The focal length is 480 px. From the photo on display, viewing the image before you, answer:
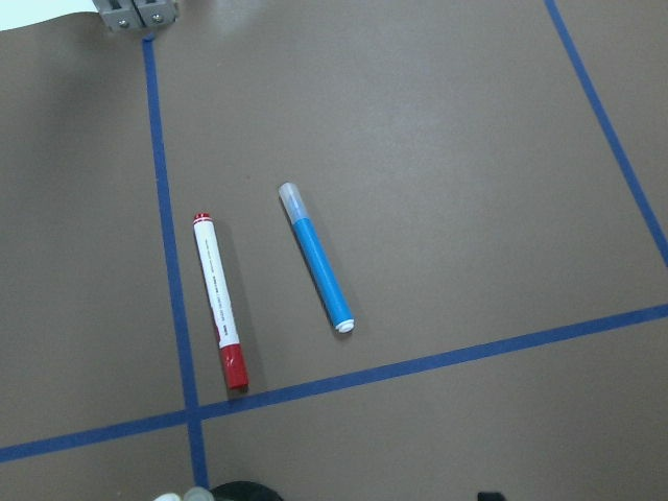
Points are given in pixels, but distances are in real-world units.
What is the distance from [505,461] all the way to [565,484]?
42 millimetres

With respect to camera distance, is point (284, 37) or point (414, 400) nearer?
point (414, 400)

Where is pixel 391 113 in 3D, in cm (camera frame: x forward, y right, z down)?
(43.8, 5.2, -12.3)

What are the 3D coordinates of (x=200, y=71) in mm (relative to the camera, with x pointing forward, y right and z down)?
(456, -126, -168)

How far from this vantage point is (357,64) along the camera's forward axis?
0.46 meters

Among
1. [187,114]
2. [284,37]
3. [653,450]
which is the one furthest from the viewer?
[284,37]

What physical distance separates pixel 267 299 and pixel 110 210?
0.16 m

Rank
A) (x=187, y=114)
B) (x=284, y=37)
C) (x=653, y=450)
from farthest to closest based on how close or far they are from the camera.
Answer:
(x=284, y=37), (x=187, y=114), (x=653, y=450)

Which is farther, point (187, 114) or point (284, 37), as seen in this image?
point (284, 37)

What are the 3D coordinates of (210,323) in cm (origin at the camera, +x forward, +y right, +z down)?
(37.5, -9.7, 5.8)

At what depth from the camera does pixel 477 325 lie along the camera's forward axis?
37.3 centimetres

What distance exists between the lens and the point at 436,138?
429mm

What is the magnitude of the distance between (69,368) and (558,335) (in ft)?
1.23

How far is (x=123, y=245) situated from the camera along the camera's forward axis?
39.7 centimetres

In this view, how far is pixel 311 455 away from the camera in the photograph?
0.34 meters

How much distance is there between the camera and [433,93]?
44.5cm

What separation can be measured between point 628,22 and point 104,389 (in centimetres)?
57.6

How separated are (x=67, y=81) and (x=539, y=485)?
523 mm

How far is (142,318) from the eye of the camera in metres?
0.38

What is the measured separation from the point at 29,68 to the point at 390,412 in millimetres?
456

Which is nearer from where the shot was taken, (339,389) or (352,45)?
(339,389)

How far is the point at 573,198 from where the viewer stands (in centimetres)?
40.7

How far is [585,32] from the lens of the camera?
0.47 meters
